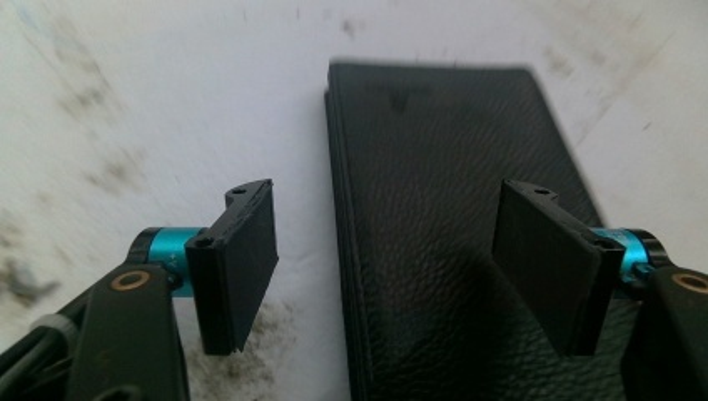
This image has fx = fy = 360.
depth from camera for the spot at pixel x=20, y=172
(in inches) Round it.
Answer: 5 in
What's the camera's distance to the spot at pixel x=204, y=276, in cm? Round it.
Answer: 7 cm
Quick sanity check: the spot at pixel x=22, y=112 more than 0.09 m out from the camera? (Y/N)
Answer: Y
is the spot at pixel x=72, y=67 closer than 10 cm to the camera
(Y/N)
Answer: N
